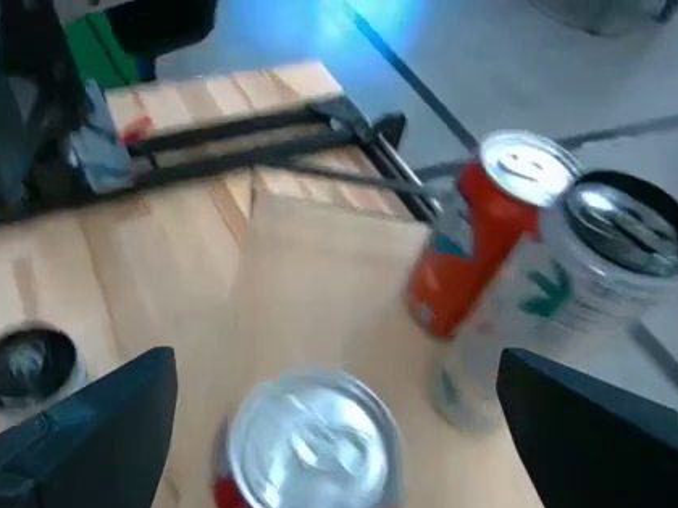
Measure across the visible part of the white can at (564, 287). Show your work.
Physical span ≈ 15.9 cm
Endpoints: (434, 404), (667, 195)
Span in pixels = √((667 − 434)² + (404 − 195)²) = 313 px
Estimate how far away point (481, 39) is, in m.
2.662
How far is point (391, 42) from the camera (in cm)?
253.9
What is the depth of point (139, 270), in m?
0.518
